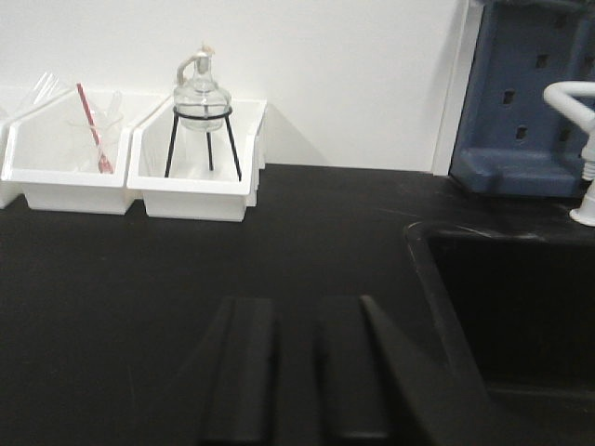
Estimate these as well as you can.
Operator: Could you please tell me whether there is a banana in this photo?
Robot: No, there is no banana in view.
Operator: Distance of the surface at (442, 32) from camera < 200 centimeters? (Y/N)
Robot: Y
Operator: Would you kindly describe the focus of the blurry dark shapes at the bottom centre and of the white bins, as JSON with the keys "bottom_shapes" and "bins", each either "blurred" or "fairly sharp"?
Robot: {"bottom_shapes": "blurred", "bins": "fairly sharp"}
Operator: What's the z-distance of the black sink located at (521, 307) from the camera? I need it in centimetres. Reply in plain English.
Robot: Roughly 68.1 centimeters from the viewpoint.
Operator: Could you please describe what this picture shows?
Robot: A black countertop with a dark sink on the right, white bins along the back wall, and a clear glass vessel on a black three-legged stand.
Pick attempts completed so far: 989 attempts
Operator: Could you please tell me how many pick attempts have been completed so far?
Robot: So far, 989 attempts have been completed.
